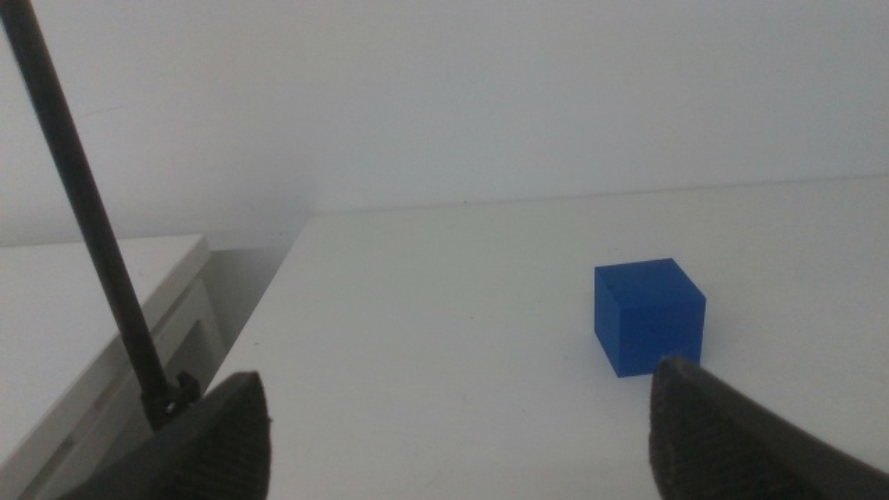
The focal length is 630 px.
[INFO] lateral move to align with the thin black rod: left: 24.5cm
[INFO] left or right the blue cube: right
